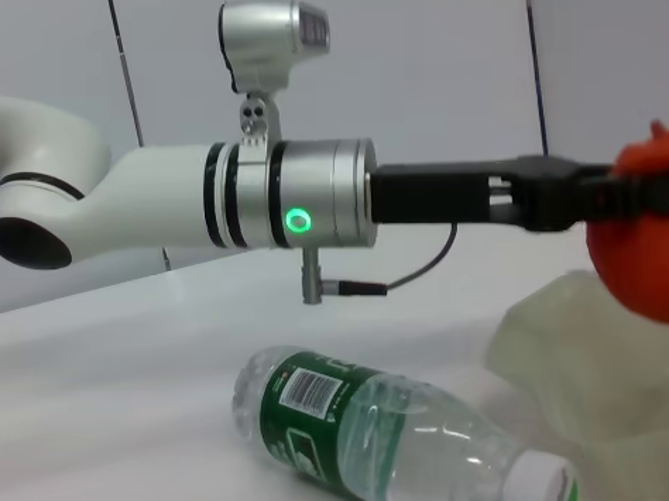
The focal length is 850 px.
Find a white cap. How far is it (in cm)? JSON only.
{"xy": [539, 476], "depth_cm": 34.7}
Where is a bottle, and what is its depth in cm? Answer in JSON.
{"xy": [373, 433], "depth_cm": 39.0}
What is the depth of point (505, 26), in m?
0.852
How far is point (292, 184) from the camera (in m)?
0.440
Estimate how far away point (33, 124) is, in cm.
50.3
